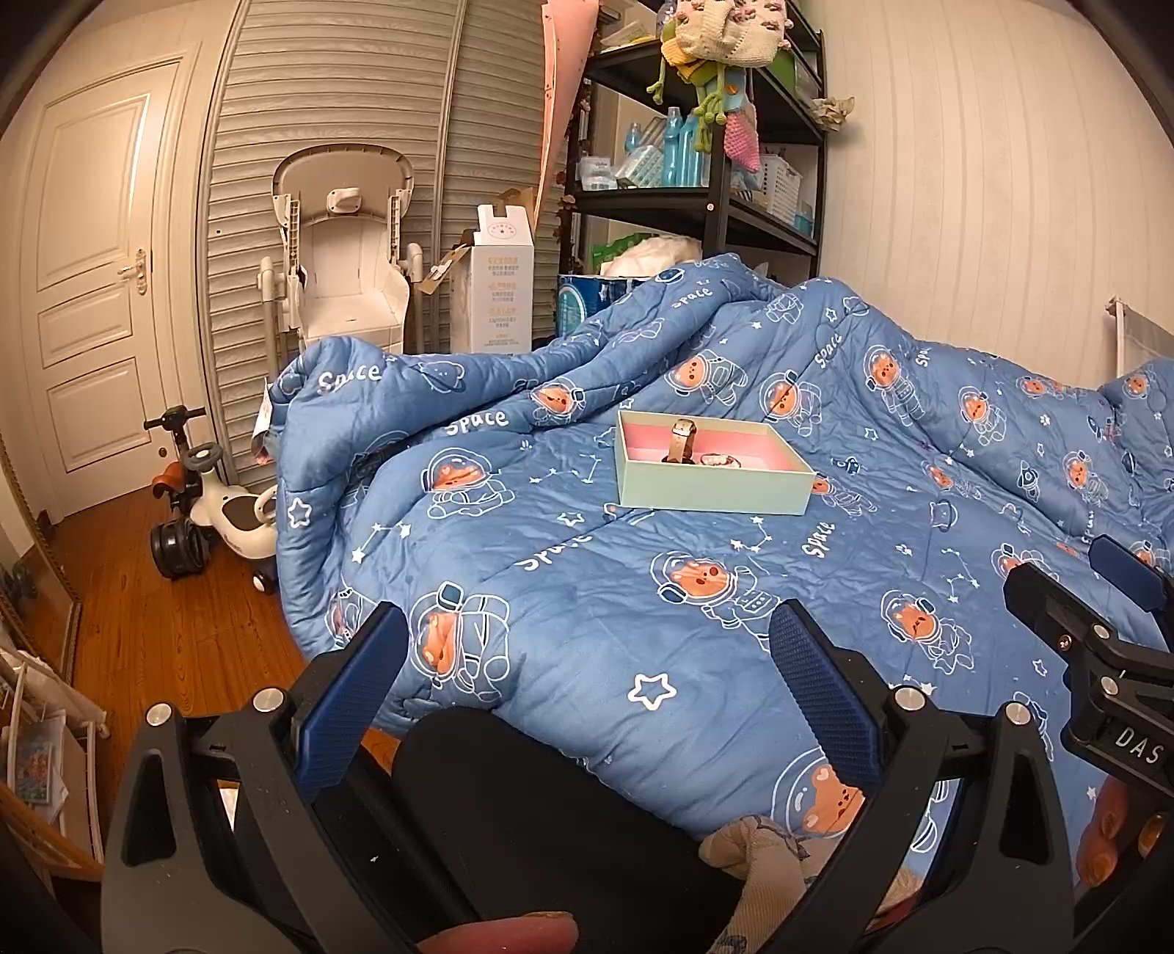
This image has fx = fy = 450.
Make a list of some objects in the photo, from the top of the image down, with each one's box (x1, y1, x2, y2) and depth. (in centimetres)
blue bottle: [661, 106, 682, 187]; 88.4 cm
blue bottle: [677, 114, 702, 187]; 84.1 cm
white high chair: [258, 143, 423, 374]; 104.3 cm
black metal shelf: [573, 187, 817, 256]; 91.1 cm
white cardboard box: [422, 204, 533, 354]; 74.7 cm
blue quilt: [270, 256, 1174, 838]; 39.2 cm
light green box: [614, 410, 816, 515]; 41.6 cm
wristwatch: [663, 418, 697, 464]; 47.7 cm

